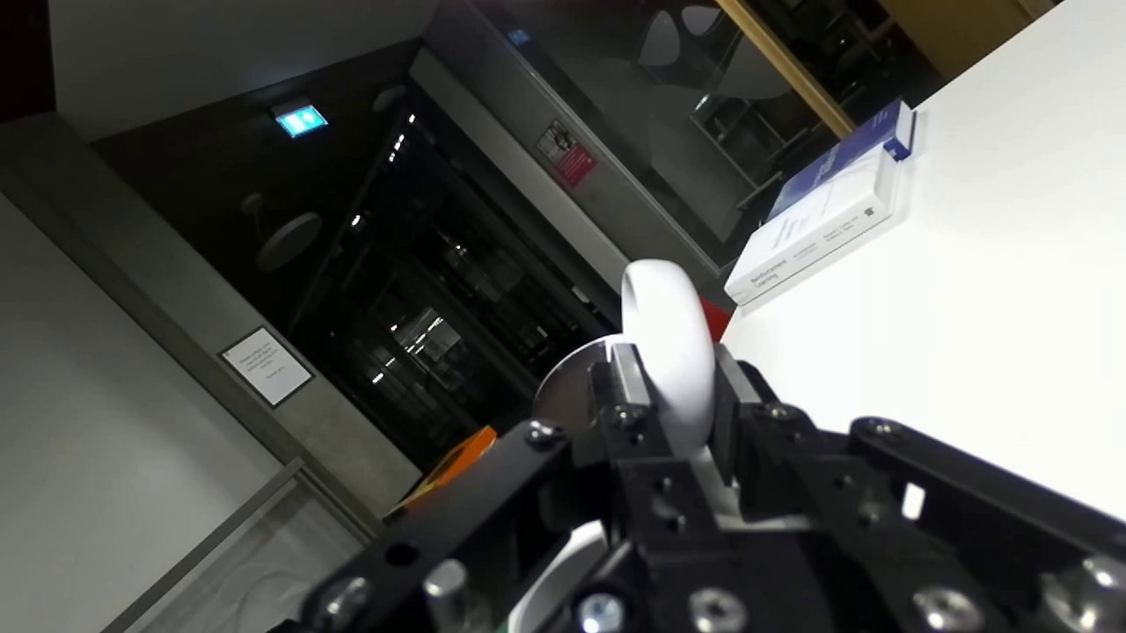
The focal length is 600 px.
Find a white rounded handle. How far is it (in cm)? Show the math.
Pixel: (662, 310)
Edge pixels: (643, 364), (710, 342)
Size in pixels = sqrt((710 - 643)^2 + (364 - 342)^2) = 71 px
True size: about 1.8 cm
Distance = focal length * true size / size in pixels = 600 * 1.8 / 71 = 15.2 cm
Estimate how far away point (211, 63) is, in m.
2.94
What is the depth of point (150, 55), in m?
2.60
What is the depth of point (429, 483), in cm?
222.6
